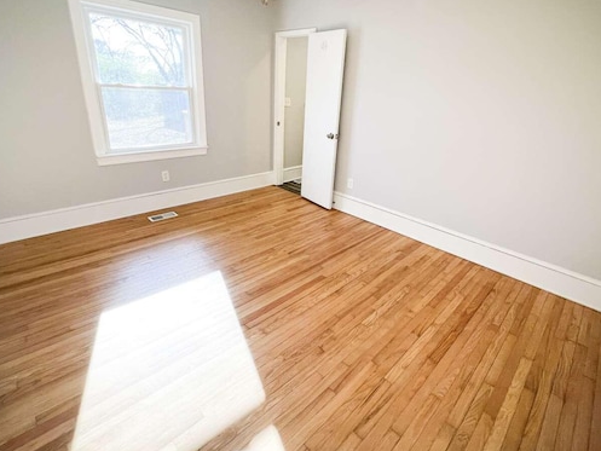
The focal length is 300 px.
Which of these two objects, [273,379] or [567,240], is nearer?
[273,379]

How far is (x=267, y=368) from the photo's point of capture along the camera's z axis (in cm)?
175

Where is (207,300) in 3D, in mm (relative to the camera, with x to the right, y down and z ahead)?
(-663, 526, 2242)

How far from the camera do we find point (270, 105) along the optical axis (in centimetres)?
424

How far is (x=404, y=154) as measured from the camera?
3.07m

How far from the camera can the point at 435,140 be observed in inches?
110

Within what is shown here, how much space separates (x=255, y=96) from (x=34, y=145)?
243cm

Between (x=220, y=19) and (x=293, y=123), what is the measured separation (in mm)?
1714

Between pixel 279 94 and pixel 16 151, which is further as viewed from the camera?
pixel 279 94

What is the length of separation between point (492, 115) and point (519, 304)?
60.5 inches

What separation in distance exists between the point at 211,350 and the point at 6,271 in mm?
1898

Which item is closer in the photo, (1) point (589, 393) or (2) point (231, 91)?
(1) point (589, 393)

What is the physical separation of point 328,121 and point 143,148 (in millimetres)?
2136

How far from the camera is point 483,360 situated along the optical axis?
182 cm

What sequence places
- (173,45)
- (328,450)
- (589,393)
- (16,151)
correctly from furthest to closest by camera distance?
(173,45) > (16,151) > (589,393) > (328,450)

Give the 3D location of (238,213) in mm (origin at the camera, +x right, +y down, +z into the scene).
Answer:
(-742, -166, 3692)

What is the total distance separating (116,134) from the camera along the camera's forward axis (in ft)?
10.4

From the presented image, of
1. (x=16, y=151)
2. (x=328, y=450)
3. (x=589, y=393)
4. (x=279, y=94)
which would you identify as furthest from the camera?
(x=279, y=94)

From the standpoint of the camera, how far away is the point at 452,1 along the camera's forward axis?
7.73 ft

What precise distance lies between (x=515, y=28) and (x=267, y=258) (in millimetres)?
2732

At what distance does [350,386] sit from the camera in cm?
166

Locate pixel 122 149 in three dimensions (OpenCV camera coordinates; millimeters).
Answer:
(-1899, -834, 3249)

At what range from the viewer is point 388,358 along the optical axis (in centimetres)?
183
